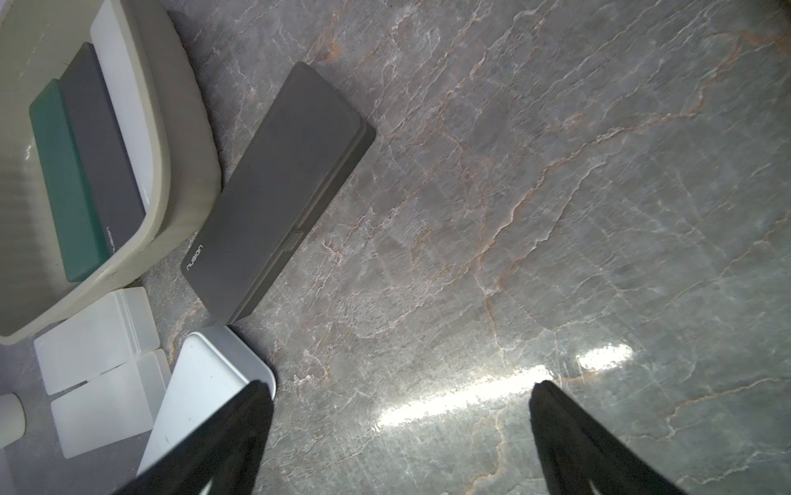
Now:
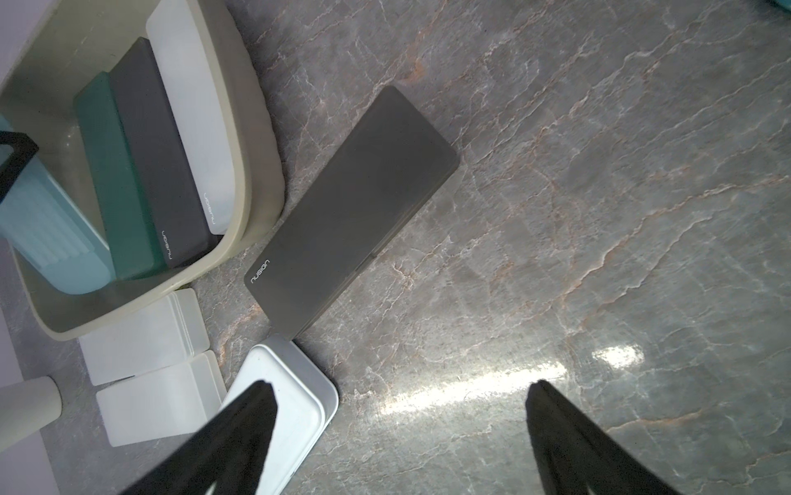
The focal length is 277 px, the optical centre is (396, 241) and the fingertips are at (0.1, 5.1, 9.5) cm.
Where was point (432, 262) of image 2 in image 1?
[358, 235]
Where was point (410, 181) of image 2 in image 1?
[323, 151]
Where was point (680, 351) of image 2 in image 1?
[592, 301]
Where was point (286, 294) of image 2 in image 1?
[220, 279]
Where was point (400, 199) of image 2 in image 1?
[315, 170]
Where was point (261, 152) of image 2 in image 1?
[188, 137]
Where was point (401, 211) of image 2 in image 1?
[316, 182]
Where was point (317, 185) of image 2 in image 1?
[241, 165]
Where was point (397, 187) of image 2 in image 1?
[312, 159]
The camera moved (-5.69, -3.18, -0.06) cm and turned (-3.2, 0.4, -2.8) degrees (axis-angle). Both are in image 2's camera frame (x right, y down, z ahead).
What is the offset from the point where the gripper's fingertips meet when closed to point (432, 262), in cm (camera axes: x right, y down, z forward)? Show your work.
Same point in image 1: (358, 235)
Lens distortion: small
With the camera's turn undone = (358, 235) rotated by (3.2, -0.4, 2.8) degrees = (357, 218)
Parallax in x = 357 − 432 = -75 px
Pixels from centre = 357 − 396 = -39 px
Depth = (focal length × move right − pixels from centre × move ahead) / parallax = (277 × (-5.69) − (-39) × (-0.06)) / (-75) = (-1576.13 − 2.34) / (-75) = -1578.47 / (-75) = 21.0 cm
Right of the camera = (x − centre x) × depth / focal length = (432 − 396) × 21.0 / 277 = 2.7 cm
Down from the camera = (y − centre y) × depth / focal length = (262 − 241) × 21.0 / 277 = 1.6 cm
From the fingertips = (right, down, depth) − fingertips = (2.7, 1.6, 21.0) − (0.1, 5.1, 9.5) = (2.6, -3.5, 11.5) cm
Is that point where the fingertips would close? no
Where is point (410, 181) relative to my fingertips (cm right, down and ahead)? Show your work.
Same point in image 1: (323, 151)
Lens distortion: small
With the camera's turn undone = (323, 151) rotated by (3.2, -0.4, 2.8) degrees = (324, 130)
Parallax in x = 324 − 410 = -86 px
Pixels from centre = 324 − 396 = -72 px
Depth = (focal length × move right − pixels from centre × move ahead) / parallax = (277 × (-5.69) − (-72) × (-0.06)) / (-86) = (-1576.13 − 4.32) / (-86) = -1580.45 / (-86) = 18.4 cm
Right of the camera ≈ 0.9 cm
Down from the camera ≈ -3.7 cm
From the fingertips = (right, down, depth) − fingertips = (0.9, -3.7, 18.4) − (0.1, 5.1, 9.5) = (0.8, -8.8, 8.9) cm
Is that point where the fingertips would close? no
